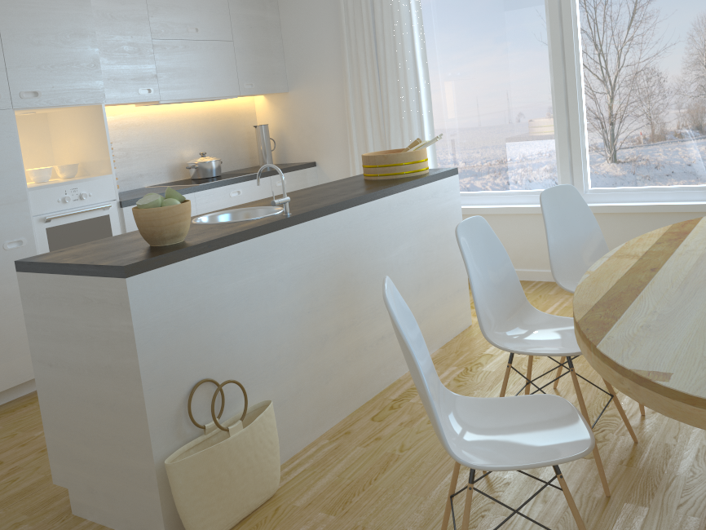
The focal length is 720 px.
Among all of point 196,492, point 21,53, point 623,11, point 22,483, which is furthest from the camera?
point 623,11

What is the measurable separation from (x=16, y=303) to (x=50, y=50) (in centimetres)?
141

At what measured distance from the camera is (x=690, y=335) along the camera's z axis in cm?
175

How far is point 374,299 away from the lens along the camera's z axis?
346 centimetres

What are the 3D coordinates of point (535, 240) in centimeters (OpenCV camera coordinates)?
(129, -17, 511)

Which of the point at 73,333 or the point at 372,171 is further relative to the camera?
the point at 372,171

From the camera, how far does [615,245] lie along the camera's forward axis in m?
4.80

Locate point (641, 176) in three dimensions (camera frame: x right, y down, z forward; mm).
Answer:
(1889, -579, 4687)

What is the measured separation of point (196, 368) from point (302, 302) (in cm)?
61

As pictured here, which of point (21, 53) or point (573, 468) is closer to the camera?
point (573, 468)

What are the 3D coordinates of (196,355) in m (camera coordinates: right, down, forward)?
(-0.54, 0.31, 2.52)

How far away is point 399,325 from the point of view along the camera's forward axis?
69.5 inches

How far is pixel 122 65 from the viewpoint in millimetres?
4594

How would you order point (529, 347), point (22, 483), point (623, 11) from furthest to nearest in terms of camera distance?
point (623, 11)
point (22, 483)
point (529, 347)

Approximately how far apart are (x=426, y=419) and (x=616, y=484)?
2.89ft

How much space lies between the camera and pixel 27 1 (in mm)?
3823

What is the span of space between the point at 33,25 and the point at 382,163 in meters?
2.06

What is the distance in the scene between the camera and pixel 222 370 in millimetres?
2627

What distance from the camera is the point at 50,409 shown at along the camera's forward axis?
267cm

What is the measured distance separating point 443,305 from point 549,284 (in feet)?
4.34

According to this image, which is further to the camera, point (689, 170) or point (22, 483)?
point (689, 170)

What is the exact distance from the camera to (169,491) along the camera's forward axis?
245 centimetres

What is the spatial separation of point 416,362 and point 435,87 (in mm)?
3938
